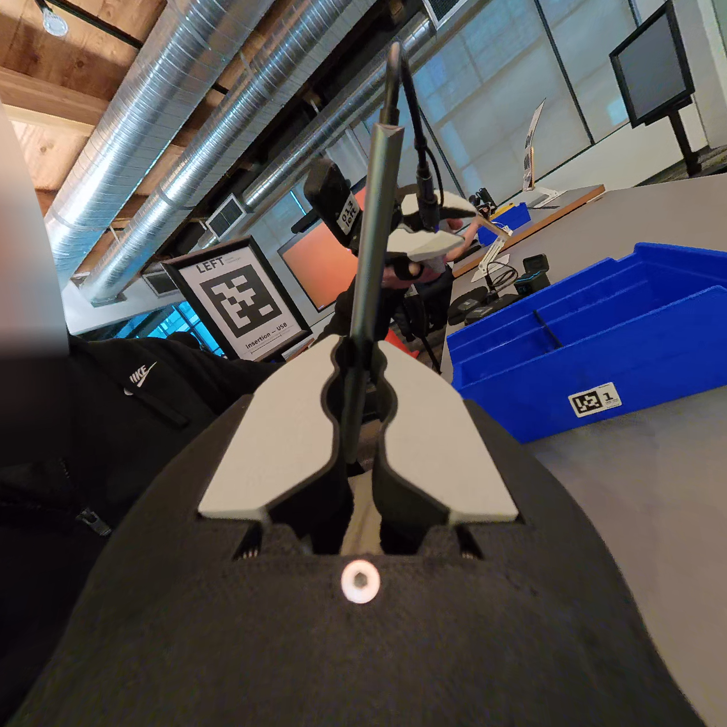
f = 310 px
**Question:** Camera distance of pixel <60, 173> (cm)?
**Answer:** 314.9 centimeters

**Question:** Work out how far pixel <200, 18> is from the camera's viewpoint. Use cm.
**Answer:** 205.1 centimeters

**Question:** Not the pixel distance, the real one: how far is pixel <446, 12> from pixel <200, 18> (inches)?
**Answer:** 100.7 inches

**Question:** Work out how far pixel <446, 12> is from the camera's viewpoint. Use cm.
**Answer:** 320.3 centimeters

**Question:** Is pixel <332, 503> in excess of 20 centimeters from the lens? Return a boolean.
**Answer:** false

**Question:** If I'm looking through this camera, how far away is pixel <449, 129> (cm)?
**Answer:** 430.8 centimeters

